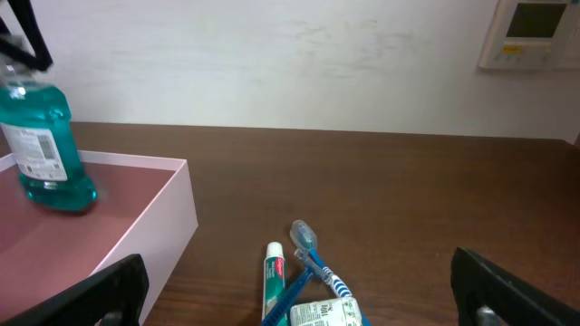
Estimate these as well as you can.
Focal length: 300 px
Panning which way, right or left, would carry the teal bottle seen at (34, 111) out of view before it ever reaches the centre?
a: left
b: right
b: right
If this photo were mirrored horizontally, which would appear on the left, the teal bottle seen at (34, 111) or the toothpaste tube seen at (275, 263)?
a: the toothpaste tube
b: the teal bottle
a: the toothpaste tube
To crop the toothpaste tube out of the photo while keeping the teal bottle seen at (34, 111), which edge should you trim from: top or bottom?
a: bottom
b: top
a: bottom
